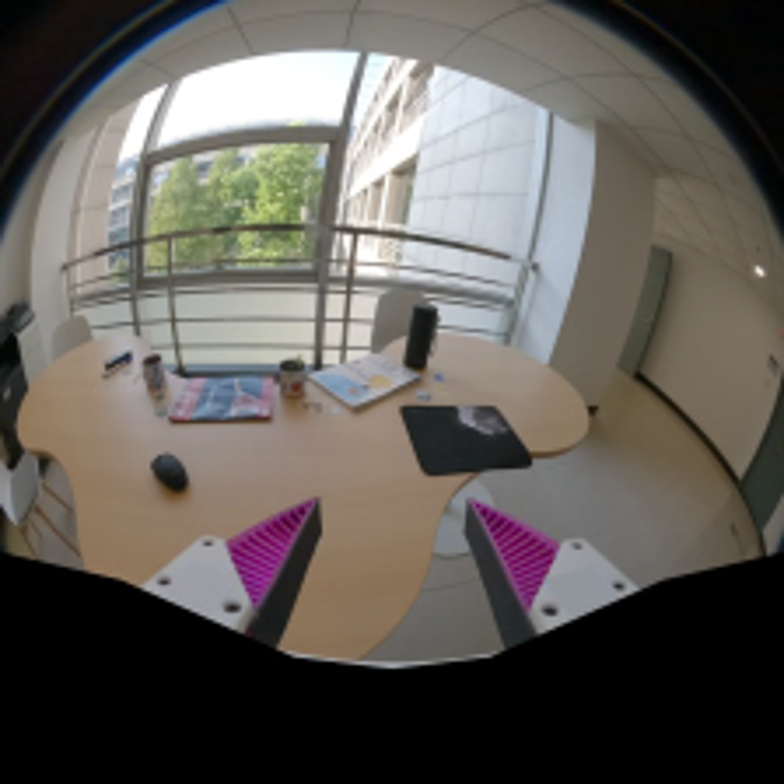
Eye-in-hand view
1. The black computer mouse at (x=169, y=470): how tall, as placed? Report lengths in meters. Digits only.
0.036
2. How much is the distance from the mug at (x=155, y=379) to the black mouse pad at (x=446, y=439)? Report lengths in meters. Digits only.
0.812
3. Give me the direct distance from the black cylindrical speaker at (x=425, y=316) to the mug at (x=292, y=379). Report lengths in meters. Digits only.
0.449
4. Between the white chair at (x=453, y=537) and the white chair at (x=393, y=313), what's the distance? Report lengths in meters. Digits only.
1.206
